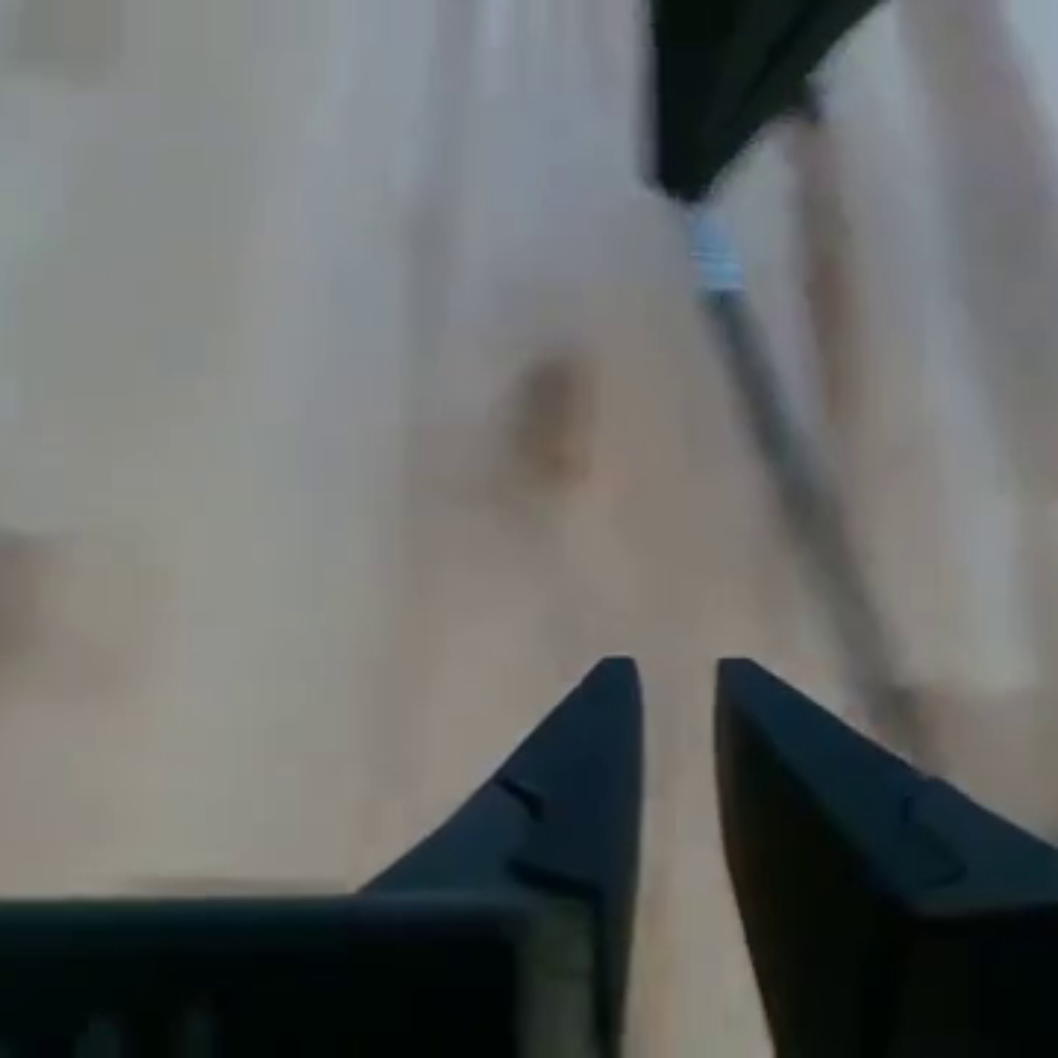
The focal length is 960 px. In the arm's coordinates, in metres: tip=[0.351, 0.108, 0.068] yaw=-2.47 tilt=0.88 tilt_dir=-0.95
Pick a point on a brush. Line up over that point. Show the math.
Brush: at (786, 468)
Where the gripper would land: (627, 839)
Offset right in the picture ~ 0.037 m
Offset up in the picture ~ 0.084 m
Picture right, in the arm's axes = (cos(yaw), sin(yaw)) = (cos(-2.47), sin(-2.47)) = (-0.783, -0.622)
Picture up, in the arm's axes = (-sin(yaw), cos(yaw)) = (0.622, -0.783)
Move = offset right * picture right + offset up * picture up = 0.037 * (-0.783, -0.622) + 0.084 * (0.622, -0.783) = (0.023, -0.089) m
Goal = tip + move = (0.351, 0.108) + (0.023, -0.089) = (0.374, 0.019) m
Distance to move = sqrt(0.023**2 + (-0.089)**2) = 0.092 m
Lined up before the move (within 0.02 m)? 0.092 >= 0.02, so no
